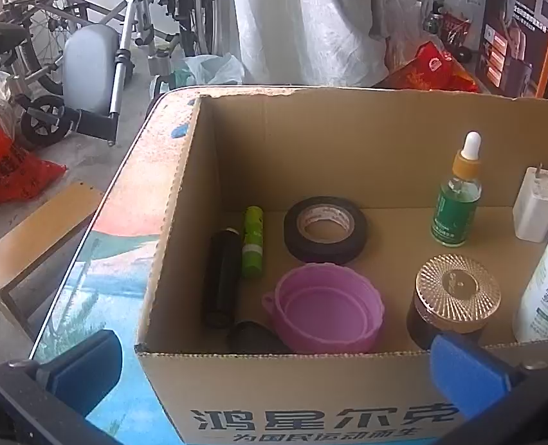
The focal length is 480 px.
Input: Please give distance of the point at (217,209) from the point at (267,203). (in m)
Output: Around 0.048 m.
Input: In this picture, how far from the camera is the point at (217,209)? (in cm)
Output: Somewhere near 39.5 cm.
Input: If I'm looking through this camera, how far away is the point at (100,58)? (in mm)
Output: Around 1023 mm.
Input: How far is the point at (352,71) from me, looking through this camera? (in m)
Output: The depth is 1.387 m.
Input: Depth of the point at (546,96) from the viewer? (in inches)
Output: Approximately 52.1 in.
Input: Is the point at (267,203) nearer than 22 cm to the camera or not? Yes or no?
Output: No
